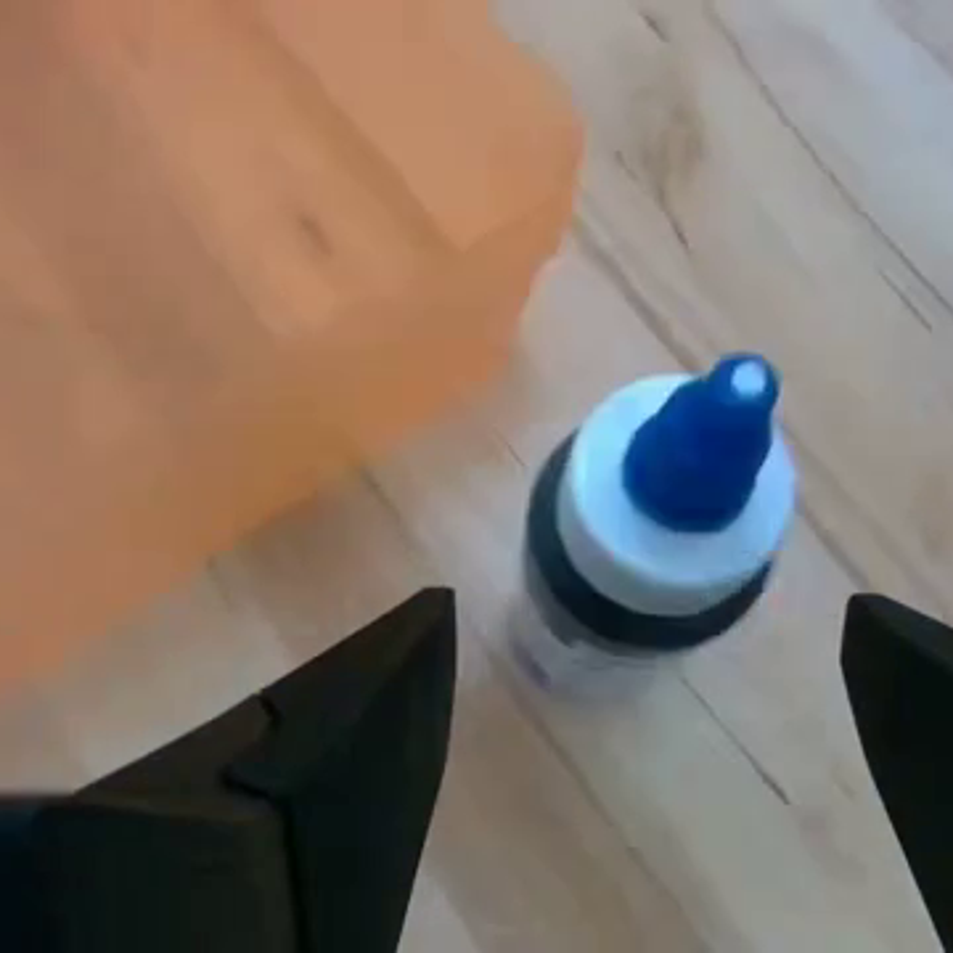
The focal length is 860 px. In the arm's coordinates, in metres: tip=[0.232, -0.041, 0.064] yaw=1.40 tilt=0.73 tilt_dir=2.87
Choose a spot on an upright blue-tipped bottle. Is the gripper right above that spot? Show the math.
Upright blue-tipped bottle: at (652, 517)
Where the gripper would land: (654, 628)
Offset right in the picture ≈ -0.003 m
Offset up in the picture ≈ 0.010 m
Picture right, in the arm's axes = (cos(yaw), sin(yaw)) = (cos(1.40), sin(1.40)) = (0.170, 0.985)
Picture up, in the arm's axes = (-sin(yaw), cos(yaw)) = (-0.985, 0.170)
Move = offset right × picture right + offset up × picture up = -0.003 × (0.170, 0.985) + 0.010 × (-0.985, 0.170) = (-0.010, -0.001) m
Target = tip + move = (0.232, -0.041) + (-0.010, -0.001) = (0.222, -0.042) m
Length of the move = √((-0.010)² + (-0.001)²) = 0.010 m
Lined up (within 0.02 m)? 0.010 < 0.02, so yes
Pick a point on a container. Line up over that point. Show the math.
Container: at (70, 292)
Where the gripper would land: (654, 628)
Offset right in the picture ≈ -0.123 m
Offset up in the picture ≈ 0.093 m
Picture right, in the arm's axes = (cos(yaw), sin(yaw)) = (cos(1.40), sin(1.40)) = (0.170, 0.985)
Picture up, in the arm's axes = (-sin(yaw), cos(yaw)) = (-0.985, 0.170)
Move = offset right × picture right + offset up × picture up = -0.123 × (0.170, 0.985) + 0.093 × (-0.985, 0.170) = (-0.113, -0.105) m
Target = tip + move = (0.232, -0.041) + (-0.113, -0.105) = (0.119, -0.146) m
Length of the move = √((-0.113)² + (-0.105)²) = 0.154 m
Lined up before moving (within 0.02 m)? 0.154 ≥ 0.02, so no
